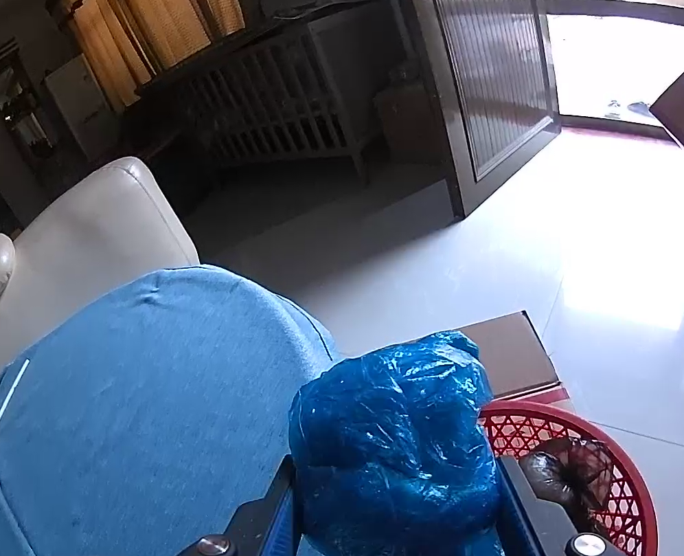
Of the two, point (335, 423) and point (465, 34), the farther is point (465, 34).
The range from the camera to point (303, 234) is 1.89 m.
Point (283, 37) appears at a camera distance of 1.74 m.
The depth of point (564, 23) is 1.77 m.
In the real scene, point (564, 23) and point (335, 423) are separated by 2.50 m, point to point.
